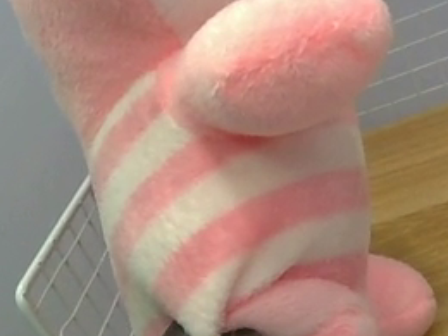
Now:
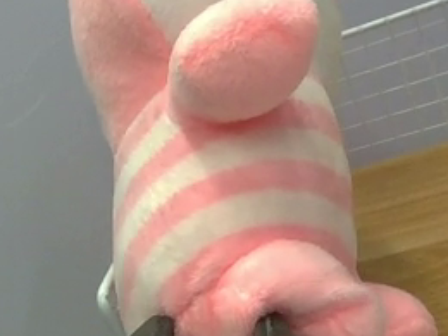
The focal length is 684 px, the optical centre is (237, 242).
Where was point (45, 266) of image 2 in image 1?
[7, 261]
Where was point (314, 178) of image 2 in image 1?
moved
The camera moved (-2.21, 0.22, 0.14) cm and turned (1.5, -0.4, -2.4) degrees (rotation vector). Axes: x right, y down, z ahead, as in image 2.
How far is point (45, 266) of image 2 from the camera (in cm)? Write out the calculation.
In image 1: (7, 261)
Lens distortion: small
Without the rotation = (7, 261) rotated by (-1.5, 0.4, 2.4) degrees = (11, 269)
Disparity in x = 11 − 45 = -34 px
Pixels from centre = 11 − 237 = -226 px
Depth = (focal length × move right − pixels from centre × move ahead) ÷ disparity = (684 × (-2.21) − (-226) × 0.14) ÷ (-34) = (-1511.64 − (-31.64)) ÷ (-34) = -1480 ÷ (-34) = 43.5 cm
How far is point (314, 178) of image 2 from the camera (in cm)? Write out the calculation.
In image 1: it moved, so can't triangulate
Depth ≈ 17.3 cm
